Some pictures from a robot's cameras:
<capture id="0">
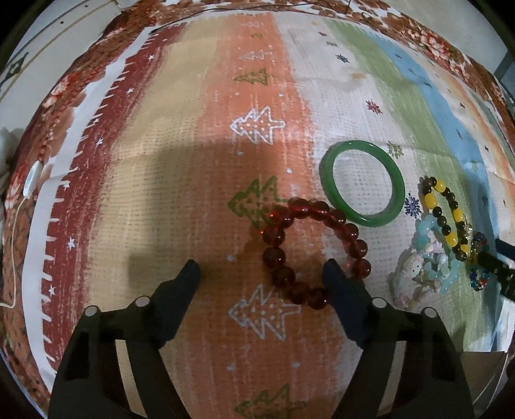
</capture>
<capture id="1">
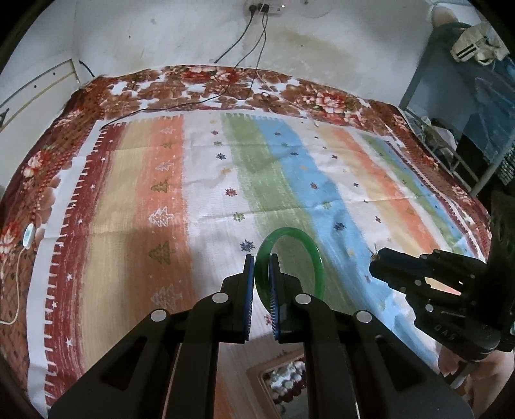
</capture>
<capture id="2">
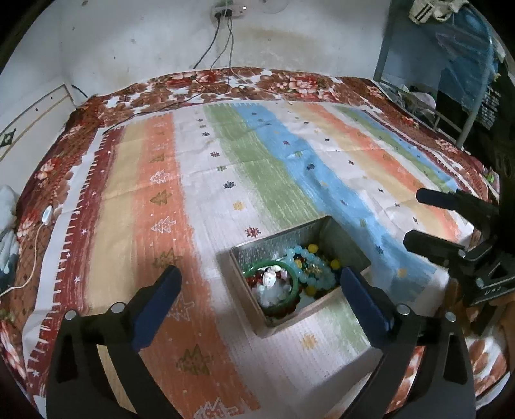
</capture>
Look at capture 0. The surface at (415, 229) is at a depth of 12.7 cm.
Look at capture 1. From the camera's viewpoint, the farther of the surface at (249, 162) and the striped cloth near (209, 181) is the surface at (249, 162).
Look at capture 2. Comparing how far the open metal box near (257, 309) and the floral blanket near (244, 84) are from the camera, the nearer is the open metal box.
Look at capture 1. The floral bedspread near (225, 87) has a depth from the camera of 71.2 cm.
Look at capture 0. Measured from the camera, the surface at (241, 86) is 16.7 cm away.
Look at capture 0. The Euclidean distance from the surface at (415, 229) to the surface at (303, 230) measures 10.2 cm.
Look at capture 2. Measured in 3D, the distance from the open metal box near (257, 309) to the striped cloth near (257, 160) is 34.1 cm.
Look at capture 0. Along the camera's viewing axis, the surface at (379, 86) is 18.7 cm out.
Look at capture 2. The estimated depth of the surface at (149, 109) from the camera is 62.6 cm.
